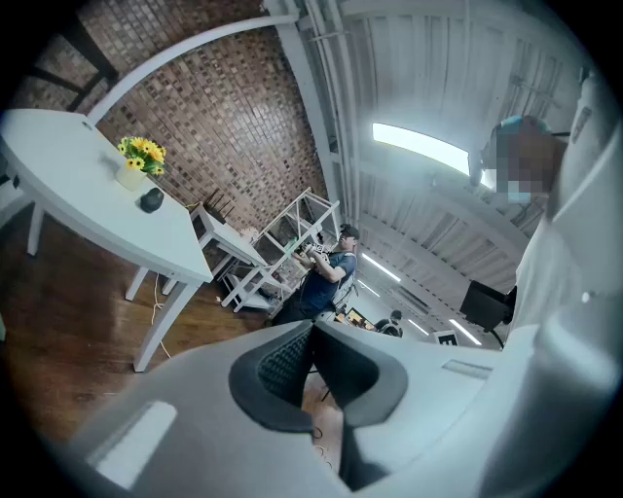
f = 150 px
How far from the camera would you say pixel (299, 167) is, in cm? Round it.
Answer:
176 centimeters
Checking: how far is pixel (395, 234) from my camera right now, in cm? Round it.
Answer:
257 centimeters
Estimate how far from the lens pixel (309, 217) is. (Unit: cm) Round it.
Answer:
246 centimeters
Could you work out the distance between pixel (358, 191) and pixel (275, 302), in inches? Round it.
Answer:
89 inches
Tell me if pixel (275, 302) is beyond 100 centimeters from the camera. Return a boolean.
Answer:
true
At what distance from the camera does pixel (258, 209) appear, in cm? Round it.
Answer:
174 centimeters
